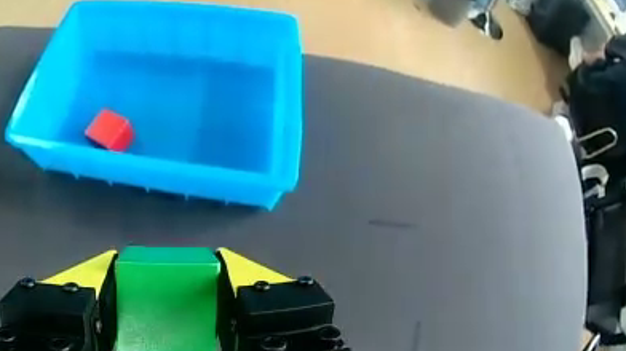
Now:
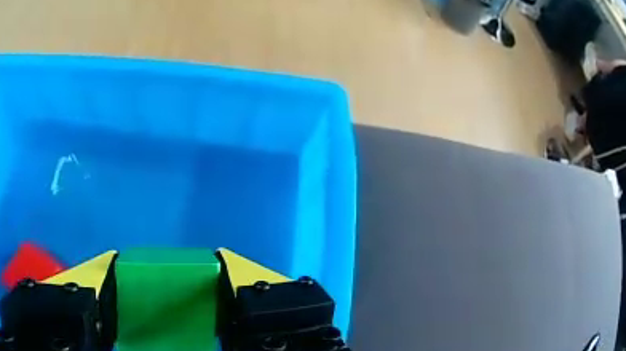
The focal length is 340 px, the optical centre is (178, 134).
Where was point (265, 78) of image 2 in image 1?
[253, 15]
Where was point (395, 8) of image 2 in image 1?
[385, 2]
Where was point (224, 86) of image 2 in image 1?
[230, 20]
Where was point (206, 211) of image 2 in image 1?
[219, 102]
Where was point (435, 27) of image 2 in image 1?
[424, 20]
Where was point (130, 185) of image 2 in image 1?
[169, 88]
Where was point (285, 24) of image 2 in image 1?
hidden
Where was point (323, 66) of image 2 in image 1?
[315, 51]
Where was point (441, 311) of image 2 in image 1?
[390, 178]
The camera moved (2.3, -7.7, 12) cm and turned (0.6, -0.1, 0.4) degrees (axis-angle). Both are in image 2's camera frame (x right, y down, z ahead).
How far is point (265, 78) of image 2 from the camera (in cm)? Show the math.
Match in image 1: (253, 15)
Lens distortion: too large to triangulate
Estimated depth ≈ 16.8 cm
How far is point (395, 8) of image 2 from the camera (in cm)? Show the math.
Match in image 1: (385, 2)
Lens distortion: too large to triangulate
Estimated depth ≈ 129.1 cm
